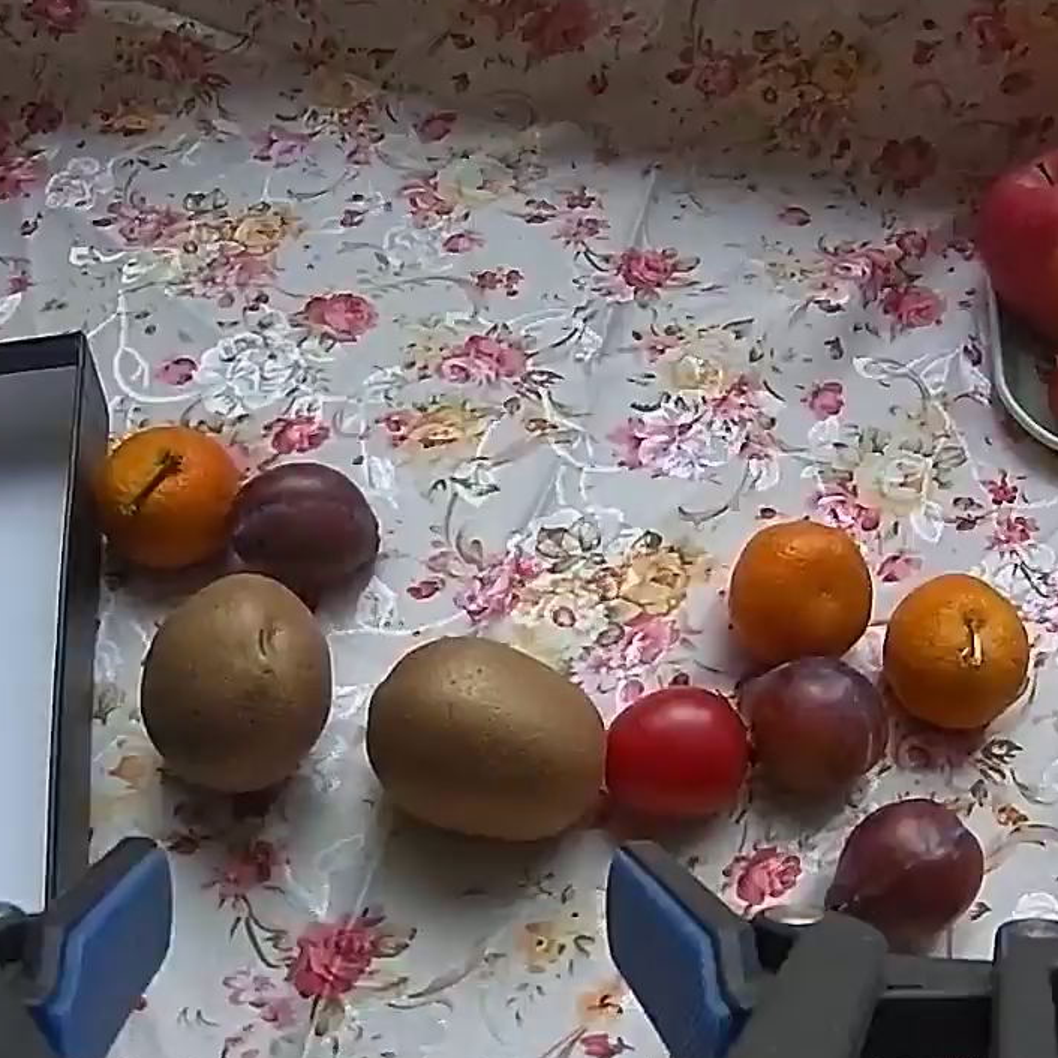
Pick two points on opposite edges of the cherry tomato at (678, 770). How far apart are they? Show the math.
True span ≈ 3.2 cm
Opposite edges: (678, 687), (678, 818)
Span in the image = 818 - 687 = 131 px
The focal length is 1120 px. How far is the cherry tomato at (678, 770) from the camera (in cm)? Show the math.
Distance from the camera = focal length · true span / span in the image = 1120 · 3.2 / 131 = 27.4 cm
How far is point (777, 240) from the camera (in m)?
0.39
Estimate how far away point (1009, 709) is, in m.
0.28
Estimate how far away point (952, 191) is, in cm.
40.1
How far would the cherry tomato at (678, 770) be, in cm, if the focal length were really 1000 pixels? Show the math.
Distance from the camera = focal length · true span / span in the image = 1000 · 3.2 / 131 = 24.4 cm
